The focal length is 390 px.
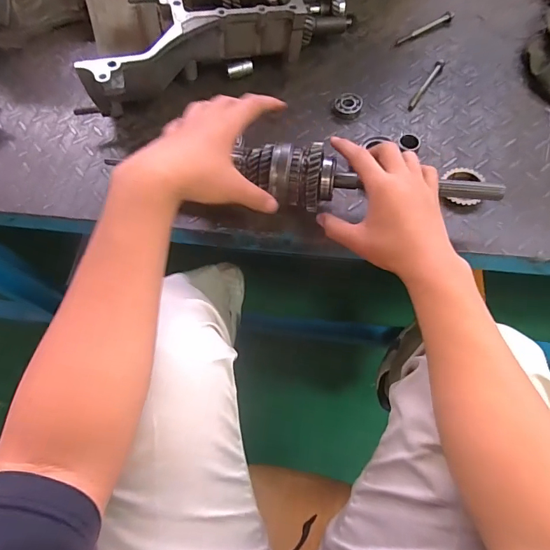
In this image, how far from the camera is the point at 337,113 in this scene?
0.555 m

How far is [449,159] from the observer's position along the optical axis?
51.2 cm

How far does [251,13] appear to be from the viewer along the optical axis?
50.4 cm

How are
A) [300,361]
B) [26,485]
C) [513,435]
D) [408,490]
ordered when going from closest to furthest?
[26,485] → [513,435] → [408,490] → [300,361]

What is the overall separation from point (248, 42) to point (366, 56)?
19.0 cm

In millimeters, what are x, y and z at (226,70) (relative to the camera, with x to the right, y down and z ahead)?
(-73, -307, 586)

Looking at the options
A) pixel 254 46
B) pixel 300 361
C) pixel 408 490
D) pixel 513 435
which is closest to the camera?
pixel 513 435

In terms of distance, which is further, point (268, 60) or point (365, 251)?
point (268, 60)

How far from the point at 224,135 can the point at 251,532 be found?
16.39 inches

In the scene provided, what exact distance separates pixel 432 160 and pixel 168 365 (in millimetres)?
413

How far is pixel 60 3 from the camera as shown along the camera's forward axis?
0.648m

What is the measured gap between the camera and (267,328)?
1023mm

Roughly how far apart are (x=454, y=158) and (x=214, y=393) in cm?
42.0

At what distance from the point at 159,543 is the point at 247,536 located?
0.118 metres

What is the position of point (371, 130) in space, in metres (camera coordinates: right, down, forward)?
(0.135, -0.202, 0.545)

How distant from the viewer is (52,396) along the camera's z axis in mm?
287

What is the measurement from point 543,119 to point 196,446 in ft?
1.947

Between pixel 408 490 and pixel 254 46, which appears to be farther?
pixel 254 46

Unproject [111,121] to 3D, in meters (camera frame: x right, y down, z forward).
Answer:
(-0.242, -0.227, 0.574)

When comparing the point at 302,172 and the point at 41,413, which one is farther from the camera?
the point at 302,172

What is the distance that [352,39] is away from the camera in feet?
2.038

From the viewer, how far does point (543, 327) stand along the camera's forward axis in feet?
3.789

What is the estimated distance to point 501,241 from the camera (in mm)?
457
